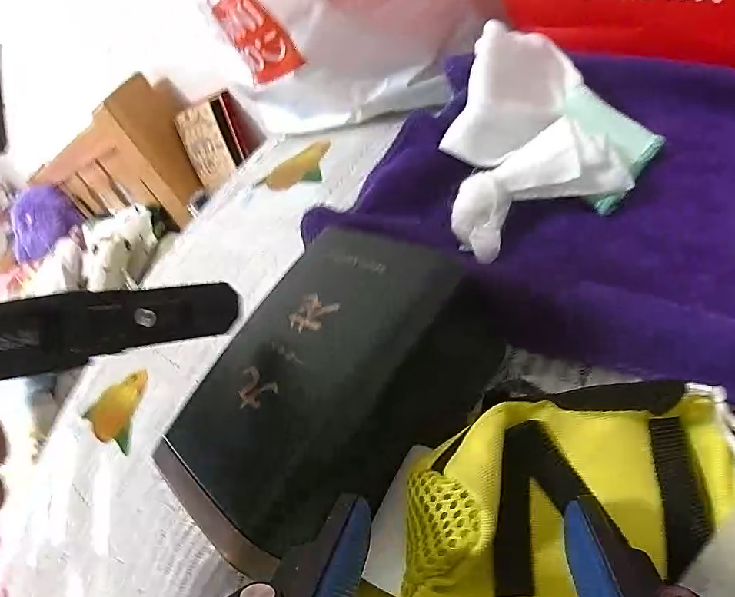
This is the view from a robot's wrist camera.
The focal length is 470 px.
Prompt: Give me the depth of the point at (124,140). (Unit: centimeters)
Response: 80.9

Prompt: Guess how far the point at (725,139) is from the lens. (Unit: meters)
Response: 0.211

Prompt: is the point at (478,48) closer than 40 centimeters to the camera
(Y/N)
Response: Y.

